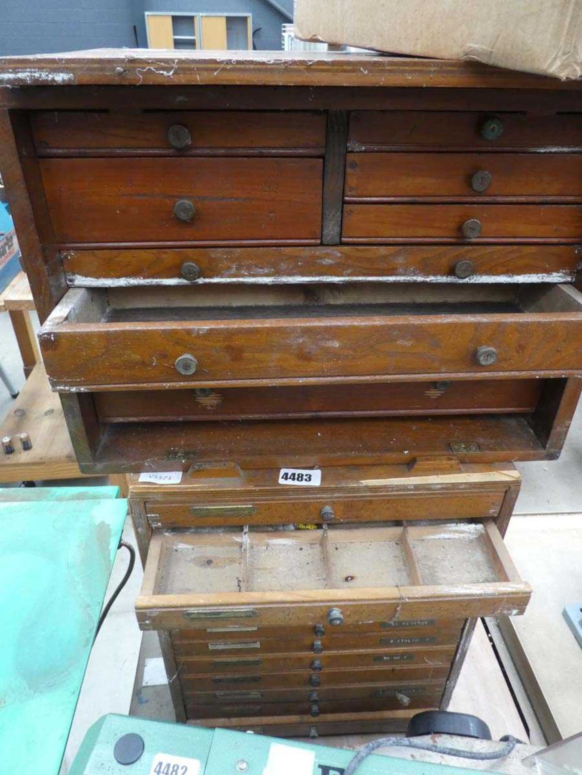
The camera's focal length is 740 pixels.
Pixel (x=249, y=95) or the wooden drawer seen at (x=322, y=401): which one is nearer the camera? Return JSON.
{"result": "pixel (x=249, y=95)"}

Which sits closer to the camera, pixel (x=172, y=366) or the open shallow drawer seen at (x=328, y=576), in this frame? Return JSON.
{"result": "pixel (x=172, y=366)"}

Tell me how far into the scene pixel (x=502, y=428) sits, measured from the camera. I need it in mm. Return JSON.
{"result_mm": 676}

